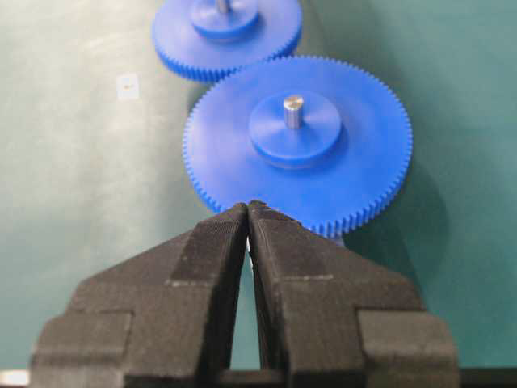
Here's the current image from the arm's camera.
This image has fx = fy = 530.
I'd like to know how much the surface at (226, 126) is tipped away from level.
around 4°
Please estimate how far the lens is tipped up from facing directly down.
around 35°
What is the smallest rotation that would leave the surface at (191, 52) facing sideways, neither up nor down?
around 89°
